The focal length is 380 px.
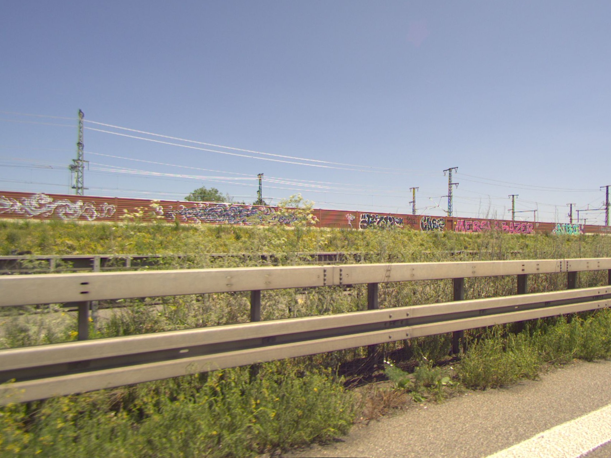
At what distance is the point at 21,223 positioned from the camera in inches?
1149

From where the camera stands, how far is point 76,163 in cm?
4038

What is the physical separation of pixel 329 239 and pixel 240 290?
1358 inches

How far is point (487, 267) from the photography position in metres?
4.61

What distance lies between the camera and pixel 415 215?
4890 centimetres

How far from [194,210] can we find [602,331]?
1376 inches

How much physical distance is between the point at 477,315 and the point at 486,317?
155mm

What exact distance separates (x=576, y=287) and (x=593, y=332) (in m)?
0.78

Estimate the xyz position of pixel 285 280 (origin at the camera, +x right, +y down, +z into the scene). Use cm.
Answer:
(-17, 44, 333)

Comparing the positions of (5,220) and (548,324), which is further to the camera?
(5,220)

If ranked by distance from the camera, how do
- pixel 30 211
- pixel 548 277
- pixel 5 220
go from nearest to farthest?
pixel 548 277, pixel 5 220, pixel 30 211

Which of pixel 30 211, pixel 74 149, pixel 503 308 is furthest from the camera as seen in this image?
pixel 74 149

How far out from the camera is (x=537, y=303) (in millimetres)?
4800

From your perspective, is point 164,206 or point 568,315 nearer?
point 568,315

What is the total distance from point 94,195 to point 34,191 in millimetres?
3959

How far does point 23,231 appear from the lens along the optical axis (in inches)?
1110

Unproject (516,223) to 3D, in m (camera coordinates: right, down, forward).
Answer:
(33.87, -0.83, 58.25)

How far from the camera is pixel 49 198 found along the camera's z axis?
3142 cm

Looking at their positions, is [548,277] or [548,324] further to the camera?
[548,277]

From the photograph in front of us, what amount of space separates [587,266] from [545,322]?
163 centimetres

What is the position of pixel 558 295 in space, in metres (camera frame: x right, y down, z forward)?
(3.54, 0.90, 5.03)

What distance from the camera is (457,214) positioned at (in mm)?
52522

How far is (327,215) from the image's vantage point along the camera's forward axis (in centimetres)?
4288
